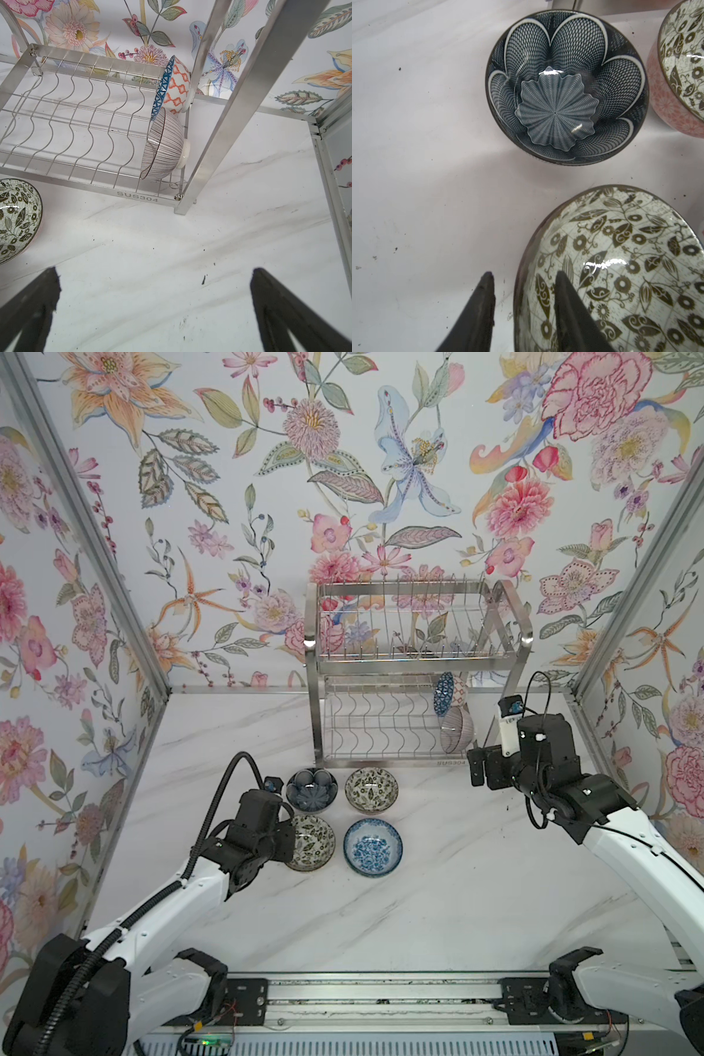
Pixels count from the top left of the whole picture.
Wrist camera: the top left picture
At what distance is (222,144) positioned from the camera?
18.7 centimetres

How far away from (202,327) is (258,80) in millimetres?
314

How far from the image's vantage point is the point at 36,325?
0.077 metres

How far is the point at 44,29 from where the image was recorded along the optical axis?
41.9 cm

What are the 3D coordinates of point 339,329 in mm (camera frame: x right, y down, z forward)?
(239, 214, 336)

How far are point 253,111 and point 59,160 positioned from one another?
0.355 meters

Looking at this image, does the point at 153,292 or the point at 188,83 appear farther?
the point at 188,83

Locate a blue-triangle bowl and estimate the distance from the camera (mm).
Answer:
[172,85], 319 mm

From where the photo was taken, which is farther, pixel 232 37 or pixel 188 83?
pixel 232 37

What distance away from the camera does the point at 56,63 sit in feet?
1.404

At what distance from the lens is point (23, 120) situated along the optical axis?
1.257 feet

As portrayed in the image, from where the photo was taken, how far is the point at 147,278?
312 millimetres

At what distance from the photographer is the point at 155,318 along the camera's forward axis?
0.963 ft

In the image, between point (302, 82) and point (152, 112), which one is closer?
point (152, 112)

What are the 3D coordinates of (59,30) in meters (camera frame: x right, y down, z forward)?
(-0.277, -0.324, 0.421)

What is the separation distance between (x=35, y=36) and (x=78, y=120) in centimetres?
25.1

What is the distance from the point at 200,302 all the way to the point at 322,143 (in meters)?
0.465

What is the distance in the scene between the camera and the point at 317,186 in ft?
1.444

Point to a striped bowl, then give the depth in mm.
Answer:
(165,146), 266 mm
